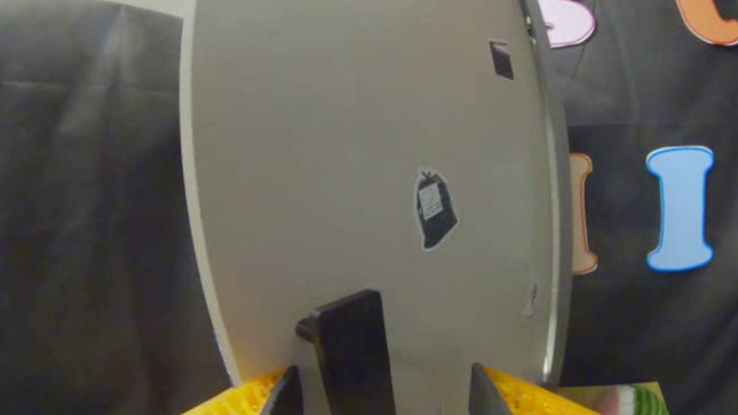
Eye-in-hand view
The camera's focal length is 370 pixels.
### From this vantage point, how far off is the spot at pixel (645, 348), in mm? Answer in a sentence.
The spot at pixel (645, 348) has a depth from the camera of 574 mm.

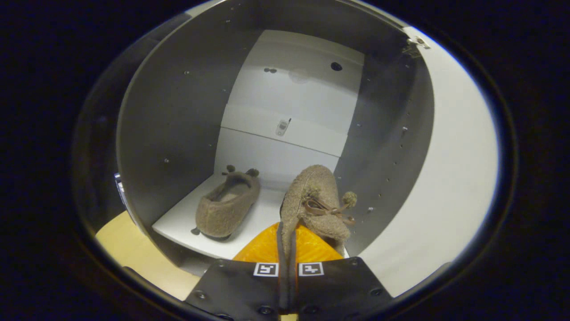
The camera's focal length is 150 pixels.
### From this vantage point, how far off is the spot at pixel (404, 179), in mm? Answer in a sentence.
The spot at pixel (404, 179) has a depth from the camera of 150 mm.

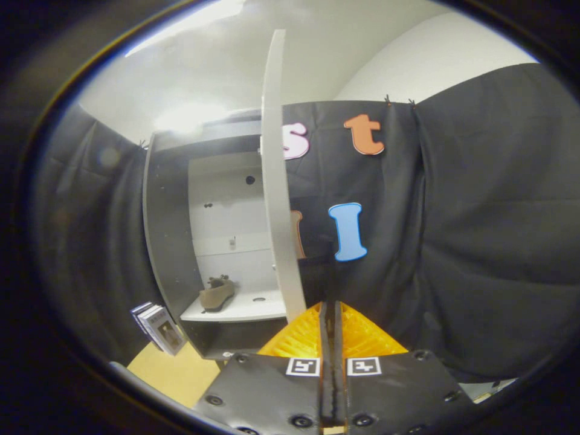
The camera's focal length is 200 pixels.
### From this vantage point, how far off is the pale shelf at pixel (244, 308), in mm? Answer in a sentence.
The pale shelf at pixel (244, 308) has a depth from the camera of 507 mm.

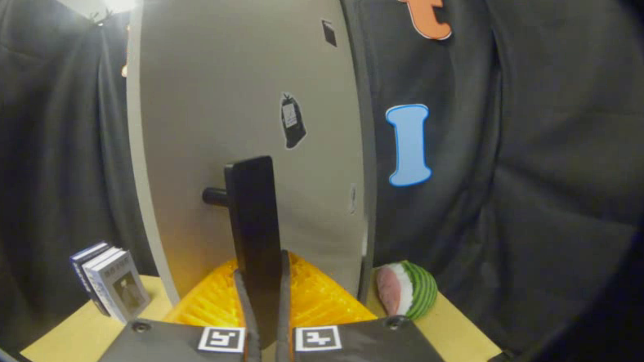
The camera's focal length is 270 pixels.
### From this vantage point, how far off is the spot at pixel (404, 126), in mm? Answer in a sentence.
The spot at pixel (404, 126) has a depth from the camera of 749 mm.

